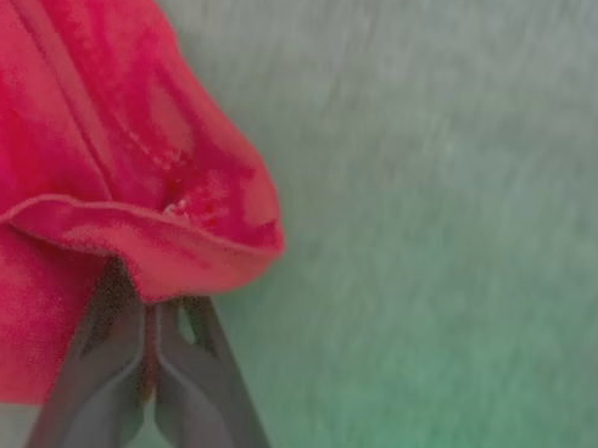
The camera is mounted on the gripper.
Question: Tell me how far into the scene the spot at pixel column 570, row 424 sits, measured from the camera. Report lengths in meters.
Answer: It's about 0.116 m away.

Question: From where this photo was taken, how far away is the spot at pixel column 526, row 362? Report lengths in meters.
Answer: It's about 0.113 m away.

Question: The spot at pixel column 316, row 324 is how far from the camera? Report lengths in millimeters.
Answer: Around 106 mm.

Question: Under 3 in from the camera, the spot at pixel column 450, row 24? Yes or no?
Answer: No

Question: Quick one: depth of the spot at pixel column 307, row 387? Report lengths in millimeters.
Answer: 107 mm from the camera.

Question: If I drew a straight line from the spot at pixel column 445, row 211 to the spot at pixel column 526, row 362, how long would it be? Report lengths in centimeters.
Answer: roughly 2.8 cm

